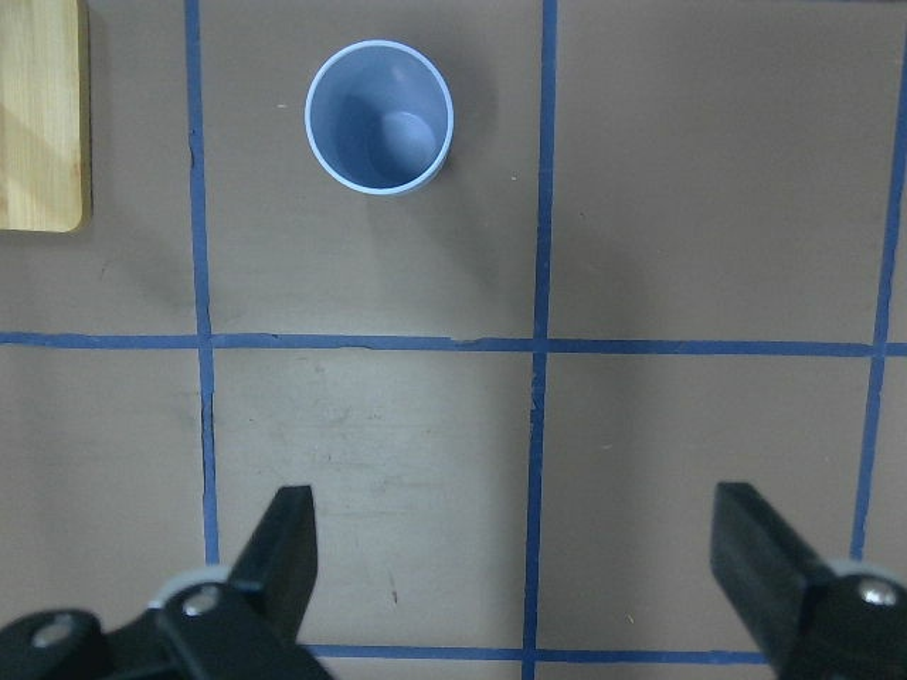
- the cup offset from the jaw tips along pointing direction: 30.4 cm
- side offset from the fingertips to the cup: left by 7.4 cm
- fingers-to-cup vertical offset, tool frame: up by 12.9 cm
